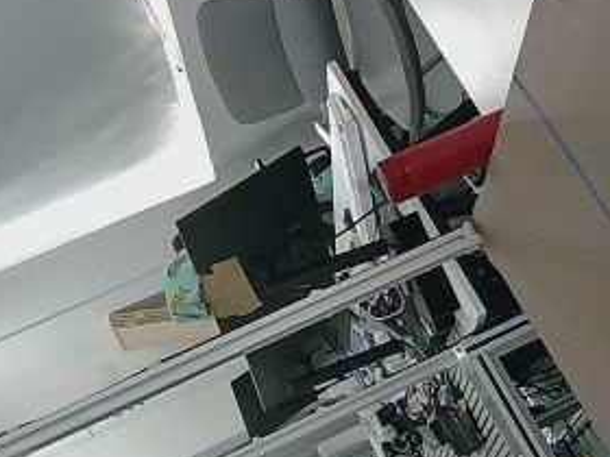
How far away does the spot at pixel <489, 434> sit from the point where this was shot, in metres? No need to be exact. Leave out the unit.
2.04
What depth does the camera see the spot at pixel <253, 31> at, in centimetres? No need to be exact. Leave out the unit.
314
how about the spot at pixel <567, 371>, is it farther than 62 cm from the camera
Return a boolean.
true
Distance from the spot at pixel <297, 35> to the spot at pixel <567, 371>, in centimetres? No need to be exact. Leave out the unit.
198
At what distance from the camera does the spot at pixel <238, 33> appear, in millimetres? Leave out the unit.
3120
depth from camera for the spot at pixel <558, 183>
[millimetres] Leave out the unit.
1115
